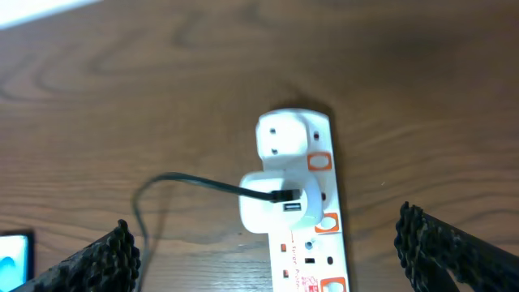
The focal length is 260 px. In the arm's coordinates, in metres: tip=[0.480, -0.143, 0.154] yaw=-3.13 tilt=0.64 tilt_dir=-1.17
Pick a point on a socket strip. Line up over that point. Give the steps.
Socket strip: pixel (306, 248)
Going straight down, the gripper lands at: (297, 212)
Offset right in the image ≈ 0.004 m
Offset up in the image ≈ -0.033 m
Image right, in the arm's axes = (cos(yaw), sin(yaw)) = (cos(-3.13), sin(-3.13)) = (-1.000, -0.012)
Image up, in the arm's axes = (-sin(yaw), cos(yaw)) = (0.012, -1.000)
Move = offset right × image right + offset up × image up = 0.004 × (-1.000, -0.012) + (-0.033) × (0.012, -1.000) = (-0.004, 0.033) m
Target = tip + move = (0.480, -0.143) + (-0.004, 0.033) = (0.476, -0.110) m
Length of the move = √((-0.004)² + 0.033²) = 0.033 m
Already lined up (within 0.02 m)? 0.033 ≥ 0.02, so no
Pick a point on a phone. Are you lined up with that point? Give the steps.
Phone: pixel (17, 240)
Going straight down, the gripper lands at: (297, 212)
Offset right in the image ≈ -0.381 m
Offset up in the image ≈ -0.056 m
Image right, in the arm's axes = (cos(yaw), sin(yaw)) = (cos(-3.13), sin(-3.13)) = (-1.000, -0.012)
Image up, in the arm's axes = (-sin(yaw), cos(yaw)) = (0.012, -1.000)
Move = offset right × image right + offset up × image up = -0.381 × (-1.000, -0.012) + (-0.056) × (0.012, -1.000) = (0.380, 0.061) m
Target = tip + move = (0.480, -0.143) + (0.380, 0.061) = (0.860, -0.082) m
Length of the move = √(0.380² + 0.061²) = 0.385 m
Lined up (within 0.02 m)? 0.385 ≥ 0.02, so no
